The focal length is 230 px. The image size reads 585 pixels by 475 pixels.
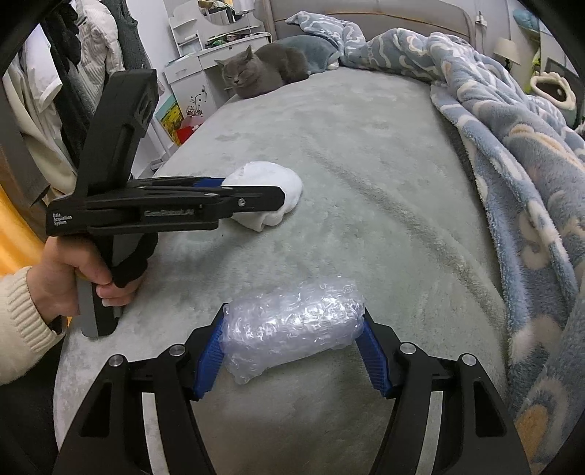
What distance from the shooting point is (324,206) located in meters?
0.19

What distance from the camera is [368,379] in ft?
0.33

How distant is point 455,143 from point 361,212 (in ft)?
0.69

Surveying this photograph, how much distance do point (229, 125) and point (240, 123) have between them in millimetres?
27

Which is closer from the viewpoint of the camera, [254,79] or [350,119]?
[350,119]

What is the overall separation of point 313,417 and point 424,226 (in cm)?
14.9

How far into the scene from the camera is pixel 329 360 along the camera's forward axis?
112 millimetres

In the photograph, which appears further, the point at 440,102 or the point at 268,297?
the point at 440,102

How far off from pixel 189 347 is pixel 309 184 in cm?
17.4

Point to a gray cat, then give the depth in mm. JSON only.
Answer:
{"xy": [263, 71], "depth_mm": 461}

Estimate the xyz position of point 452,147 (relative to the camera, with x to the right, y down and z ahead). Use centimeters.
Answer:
(21.7, -13.3, 22.5)

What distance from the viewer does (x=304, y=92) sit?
16.93 inches

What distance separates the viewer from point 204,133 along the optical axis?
0.37 m

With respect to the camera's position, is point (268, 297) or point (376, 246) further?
point (376, 246)

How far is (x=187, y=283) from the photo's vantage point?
15.9 centimetres

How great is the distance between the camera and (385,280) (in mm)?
136

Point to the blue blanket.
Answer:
(512, 139)

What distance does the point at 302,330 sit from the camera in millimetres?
89

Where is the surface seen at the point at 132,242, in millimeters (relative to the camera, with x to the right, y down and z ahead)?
(-114, -3, 132)
